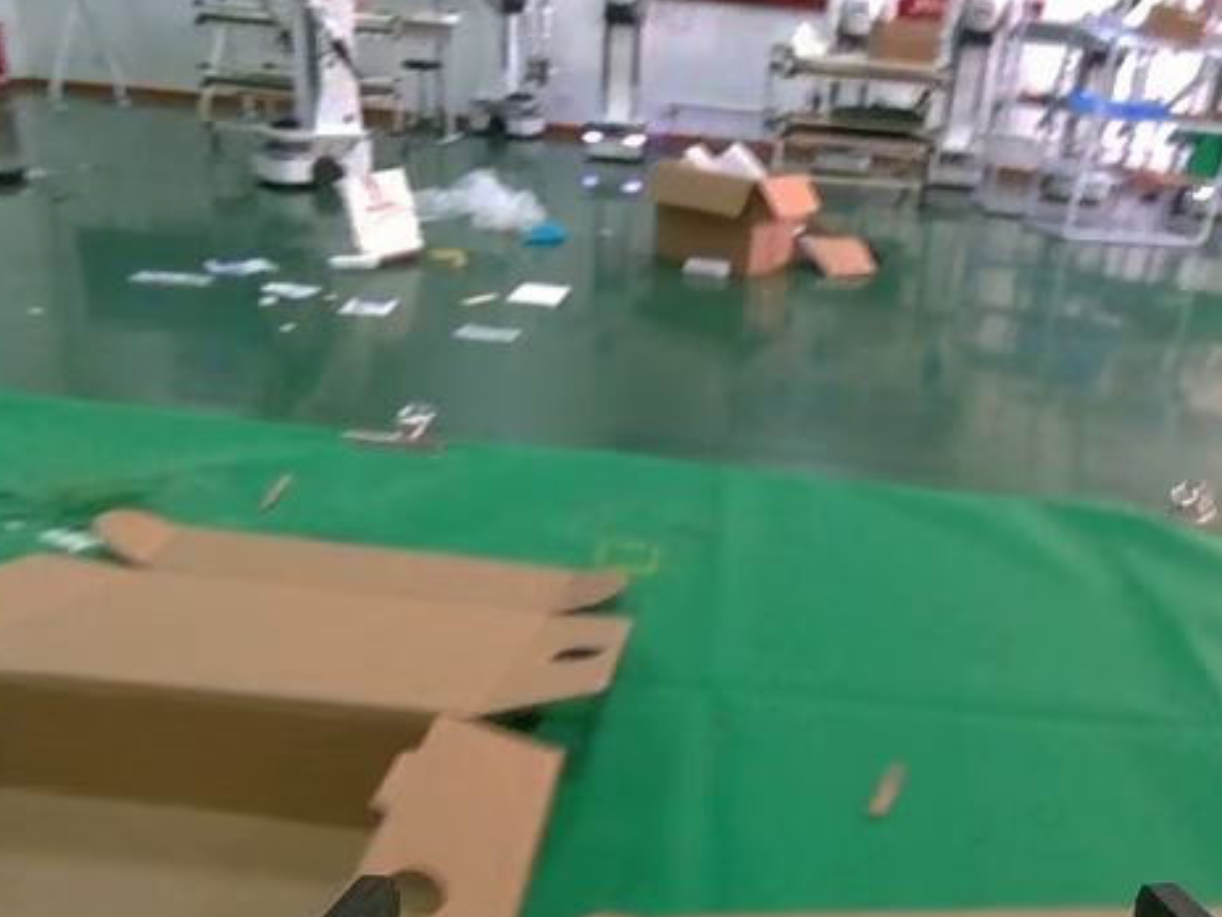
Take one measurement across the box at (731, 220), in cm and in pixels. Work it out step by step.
True size ≈ 57.3 cm
Endpoints: (657, 213), (798, 228)
Apparent size = √((798 − 657)² + (228 − 213)²) = 142 px
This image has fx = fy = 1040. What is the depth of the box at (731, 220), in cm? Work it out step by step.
Distance from the camera = focal length × true size ÷ apparent size = 1040 × 57.3 ÷ 142 = 419.7 cm
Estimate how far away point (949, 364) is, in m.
3.42
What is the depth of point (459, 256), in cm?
399.9
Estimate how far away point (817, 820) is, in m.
0.45
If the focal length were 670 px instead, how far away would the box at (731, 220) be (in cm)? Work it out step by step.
Distance from the camera = focal length × true size ÷ apparent size = 670 × 57.3 ÷ 142 = 270.4 cm
